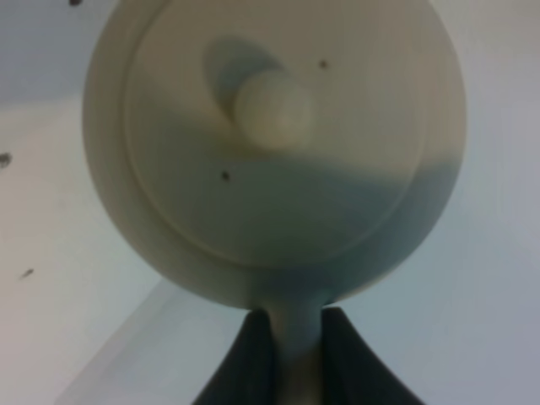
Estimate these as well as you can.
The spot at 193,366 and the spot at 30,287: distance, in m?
roughly 0.231 m
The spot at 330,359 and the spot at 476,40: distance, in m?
roughly 0.337 m
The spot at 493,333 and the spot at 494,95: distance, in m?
roughly 0.199 m
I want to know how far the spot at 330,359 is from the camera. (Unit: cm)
roughly 9.6 cm
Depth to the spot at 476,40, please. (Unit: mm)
roughly 368 mm
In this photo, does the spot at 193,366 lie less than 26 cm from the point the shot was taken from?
no
